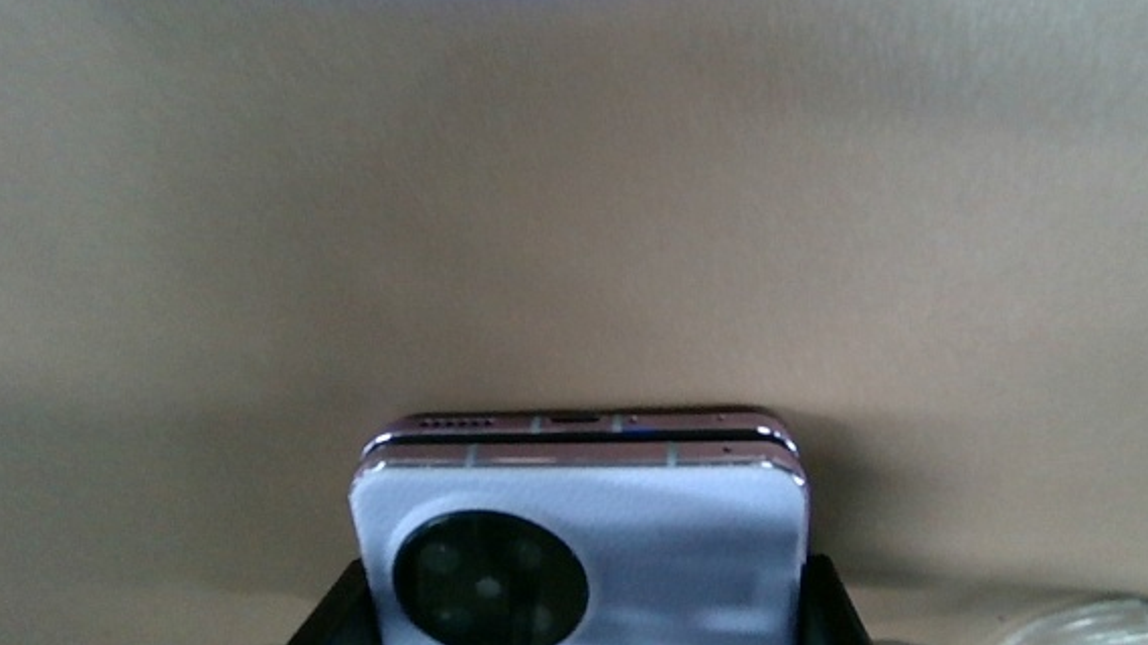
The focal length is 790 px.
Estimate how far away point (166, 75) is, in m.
0.108
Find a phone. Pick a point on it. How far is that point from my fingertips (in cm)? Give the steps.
Where the fingertips would meet: pixel (592, 579), depth ≈ 16.4 cm
Phone: pixel (583, 573), depth ≈ 12.9 cm
Ahead = object depth − fingertip depth = 12.9 − 16.4 = -3.5 cm
Right of the fingertips ≈ 0.1 cm
Down from the fingertips ≈ -1.4 cm
Total distance = √(ahead² + right² + down²) = √((-3.5)² + 0.1² + (-1.4)²) = 3.8 cm
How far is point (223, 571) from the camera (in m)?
0.149
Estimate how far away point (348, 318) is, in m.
0.124
